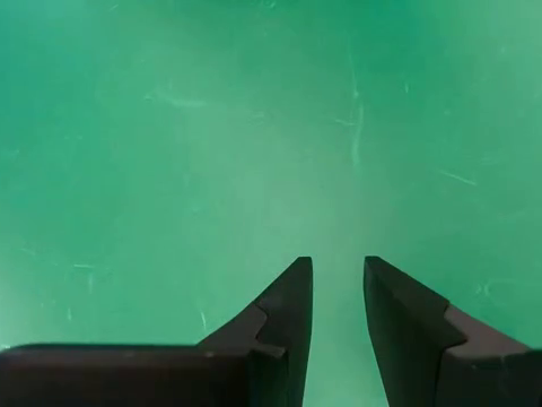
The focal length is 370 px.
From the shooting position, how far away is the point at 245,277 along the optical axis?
204 millimetres

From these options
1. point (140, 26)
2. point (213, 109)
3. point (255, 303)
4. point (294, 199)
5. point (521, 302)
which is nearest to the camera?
point (255, 303)

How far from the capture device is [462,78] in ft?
0.614

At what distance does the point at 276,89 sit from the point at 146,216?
11.2cm

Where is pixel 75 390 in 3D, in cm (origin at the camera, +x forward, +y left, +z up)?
(3.8, 2.0, -1.9)

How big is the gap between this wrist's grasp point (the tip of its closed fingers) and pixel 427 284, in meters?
0.088

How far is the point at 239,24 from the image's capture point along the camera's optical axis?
0.242 m

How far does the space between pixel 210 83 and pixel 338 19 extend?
0.089 metres

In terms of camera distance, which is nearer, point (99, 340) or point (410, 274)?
point (410, 274)

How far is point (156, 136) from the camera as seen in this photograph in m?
0.245

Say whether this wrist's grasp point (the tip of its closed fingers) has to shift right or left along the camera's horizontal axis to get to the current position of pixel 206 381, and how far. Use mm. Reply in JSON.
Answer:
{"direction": "left", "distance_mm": 26}

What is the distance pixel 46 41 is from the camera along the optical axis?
0.982ft

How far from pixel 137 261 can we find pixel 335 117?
14.7cm

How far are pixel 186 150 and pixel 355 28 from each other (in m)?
0.126

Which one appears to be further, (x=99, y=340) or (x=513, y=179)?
(x=99, y=340)

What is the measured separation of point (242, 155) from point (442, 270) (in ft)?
0.418

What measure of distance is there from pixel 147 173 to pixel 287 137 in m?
0.094

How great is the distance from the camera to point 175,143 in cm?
23.8

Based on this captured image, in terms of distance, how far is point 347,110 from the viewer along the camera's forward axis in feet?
0.672

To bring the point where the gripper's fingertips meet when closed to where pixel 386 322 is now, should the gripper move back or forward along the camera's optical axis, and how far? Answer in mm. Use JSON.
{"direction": "back", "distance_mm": 27}

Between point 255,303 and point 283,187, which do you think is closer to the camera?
point 255,303

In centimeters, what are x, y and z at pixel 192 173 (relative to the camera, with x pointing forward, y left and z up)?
(22.9, 4.7, 1.8)

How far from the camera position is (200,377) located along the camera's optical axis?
36 mm

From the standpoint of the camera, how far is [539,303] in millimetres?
155

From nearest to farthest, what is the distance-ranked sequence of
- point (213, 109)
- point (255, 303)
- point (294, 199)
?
point (255, 303) → point (294, 199) → point (213, 109)

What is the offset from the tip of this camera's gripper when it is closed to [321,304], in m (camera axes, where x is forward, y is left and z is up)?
(0.079, -0.007, -0.032)

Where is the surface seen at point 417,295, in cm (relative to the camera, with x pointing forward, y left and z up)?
(7.6, -3.1, -2.0)
